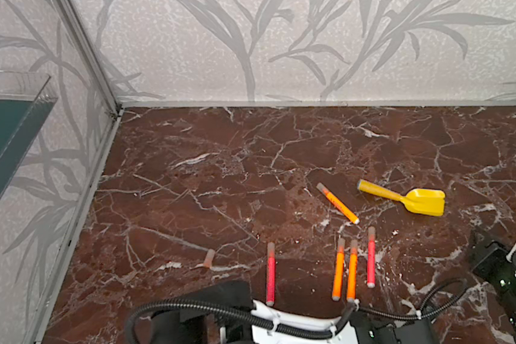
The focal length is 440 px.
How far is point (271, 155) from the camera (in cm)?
113.1
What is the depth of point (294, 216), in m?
1.017
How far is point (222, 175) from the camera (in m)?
1.089
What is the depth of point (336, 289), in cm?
89.4
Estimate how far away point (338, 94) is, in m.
1.264
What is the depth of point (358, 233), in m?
0.991
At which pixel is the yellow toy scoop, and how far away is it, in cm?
(422, 201), 103.5 cm
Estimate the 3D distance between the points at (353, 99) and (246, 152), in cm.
35.1
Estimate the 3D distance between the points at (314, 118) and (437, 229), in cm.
43.3
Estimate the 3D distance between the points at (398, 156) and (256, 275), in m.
0.465
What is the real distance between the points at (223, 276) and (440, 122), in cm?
69.3
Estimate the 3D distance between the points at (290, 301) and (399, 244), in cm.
26.4
